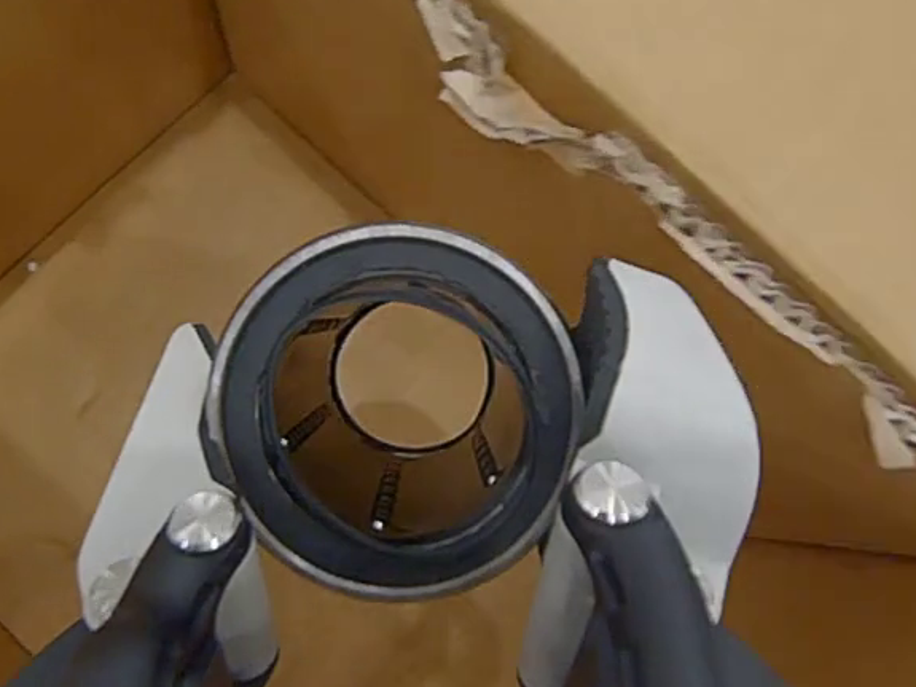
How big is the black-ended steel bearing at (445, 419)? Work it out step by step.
Actual span: about 4.8 cm
Endpoints: (209, 383), (579, 440)
Apparent span = sqrt((579 - 209)^2 + (440 - 383)^2) = 374 px
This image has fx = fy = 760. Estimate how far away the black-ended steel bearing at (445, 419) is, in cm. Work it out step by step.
Depth = focal length * actual span / apparent span = 760 * 4.8 / 374 = 9.8 cm
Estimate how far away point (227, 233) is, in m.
0.310
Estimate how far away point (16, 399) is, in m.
0.290
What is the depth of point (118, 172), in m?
0.310
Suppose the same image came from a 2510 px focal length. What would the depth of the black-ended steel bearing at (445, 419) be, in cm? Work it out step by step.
Depth = focal length * actual span / apparent span = 2510 * 4.8 / 374 = 32.2 cm
